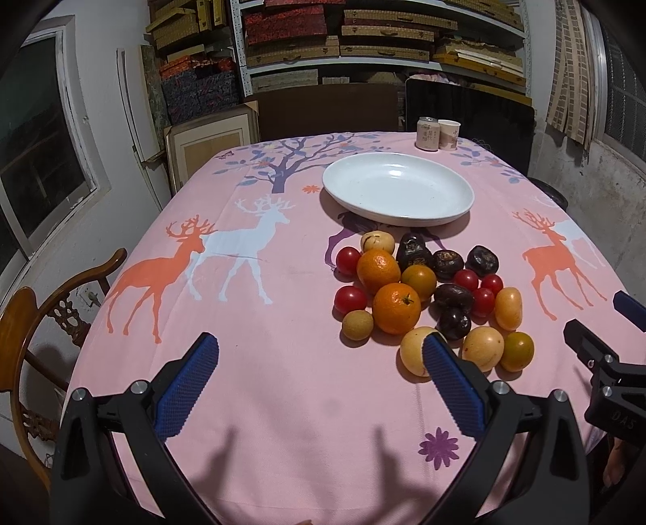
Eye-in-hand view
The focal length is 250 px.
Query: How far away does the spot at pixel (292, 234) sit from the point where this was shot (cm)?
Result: Estimated at 34.5 cm.
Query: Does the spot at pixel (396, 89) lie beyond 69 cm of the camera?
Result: yes
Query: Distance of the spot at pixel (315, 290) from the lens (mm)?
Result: About 269 mm from the camera.
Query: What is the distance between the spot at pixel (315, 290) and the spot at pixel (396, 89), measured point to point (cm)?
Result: Around 144.4 cm.
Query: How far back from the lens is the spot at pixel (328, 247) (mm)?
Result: 320 mm.
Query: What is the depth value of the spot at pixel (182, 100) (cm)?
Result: Its depth is about 121.6 cm.
